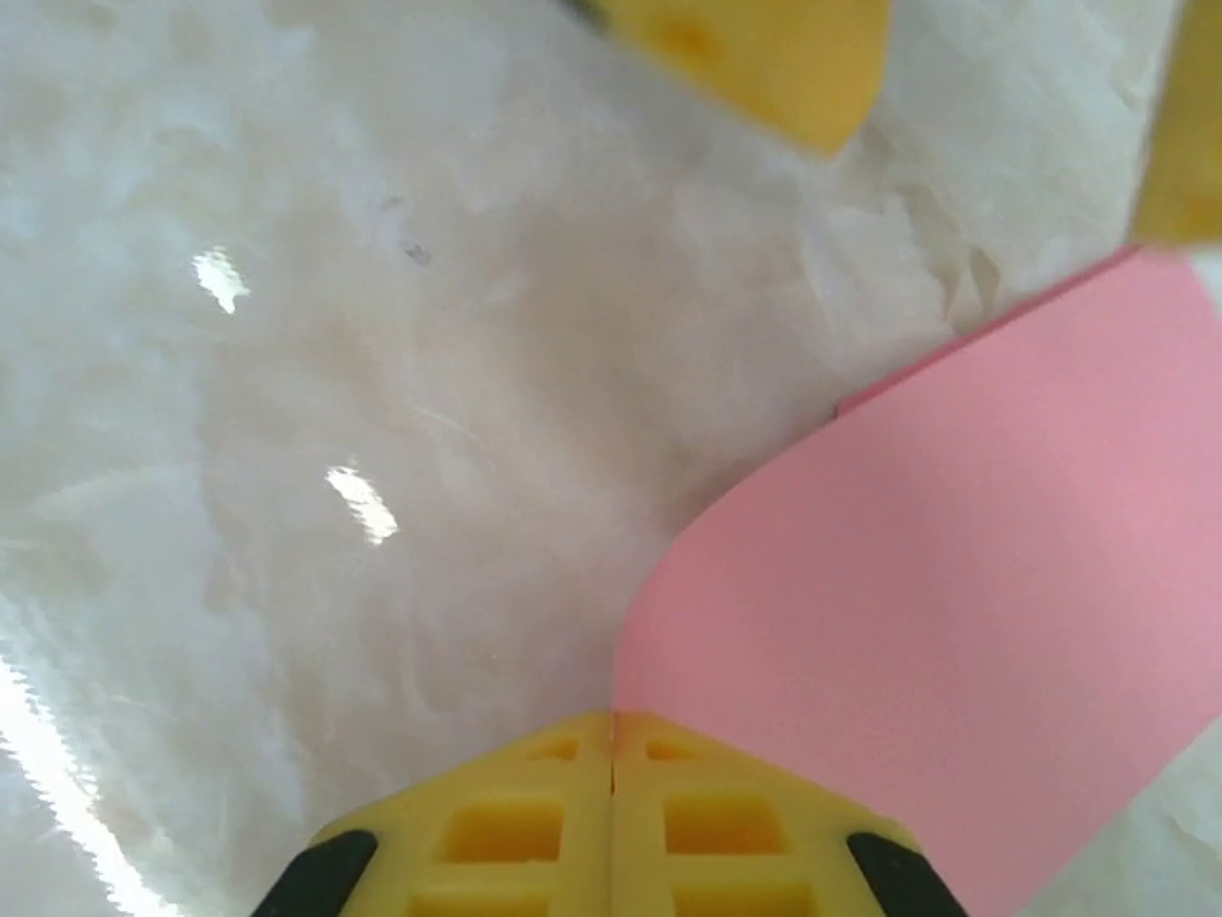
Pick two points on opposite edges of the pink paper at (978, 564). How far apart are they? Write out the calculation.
Physical size ≈ 10.0 cm
Edges: (839, 421), (1168, 761)
Apparent size = sqrt((1168 - 839)^2 + (761 - 421)^2) = 473 px
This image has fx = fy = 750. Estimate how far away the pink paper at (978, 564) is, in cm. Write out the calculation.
Depth = focal length * physical size / apparent size = 750 * 10.0 / 473 = 15.9 cm
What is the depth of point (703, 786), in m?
0.071
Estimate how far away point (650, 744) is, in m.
0.081
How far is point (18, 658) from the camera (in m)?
0.107
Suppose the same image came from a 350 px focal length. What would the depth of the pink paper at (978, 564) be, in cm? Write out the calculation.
Depth = focal length * physical size / apparent size = 350 * 10.0 / 473 = 7.4 cm
